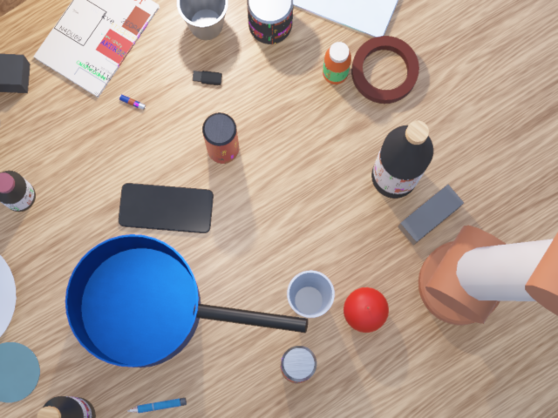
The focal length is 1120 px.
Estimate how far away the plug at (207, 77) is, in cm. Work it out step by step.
Real size ≈ 4.6 cm
Endpoints: (193, 76), (221, 79)
Size in pixels = √((221 - 193)² + (79 - 76)²) = 28 px
Distance from the camera = focal length · real size / size in pixels = 1120 · 4.6 / 28 = 184.0 cm
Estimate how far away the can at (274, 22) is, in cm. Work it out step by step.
Real size ≈ 7.0 cm
Endpoints: (248, 22), (292, 22)
Size in pixels = 292 - 248 = 44 px
Distance from the camera = focal length · real size / size in pixels = 1120 · 7.0 / 44 = 178.2 cm
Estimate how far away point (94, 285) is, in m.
1.804
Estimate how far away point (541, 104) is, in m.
1.865
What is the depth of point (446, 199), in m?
1.795
